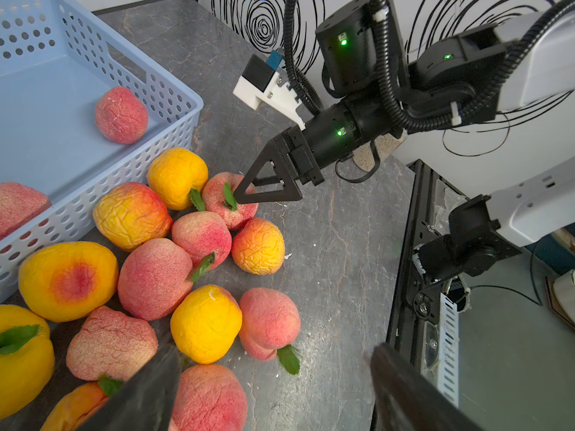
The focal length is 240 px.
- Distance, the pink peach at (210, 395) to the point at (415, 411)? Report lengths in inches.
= 7.0
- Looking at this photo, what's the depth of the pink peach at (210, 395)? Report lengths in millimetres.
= 190
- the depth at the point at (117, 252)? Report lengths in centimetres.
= 26.7
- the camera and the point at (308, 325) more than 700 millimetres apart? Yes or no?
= no
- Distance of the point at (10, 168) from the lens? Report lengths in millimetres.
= 259
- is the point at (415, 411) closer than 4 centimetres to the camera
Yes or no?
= no
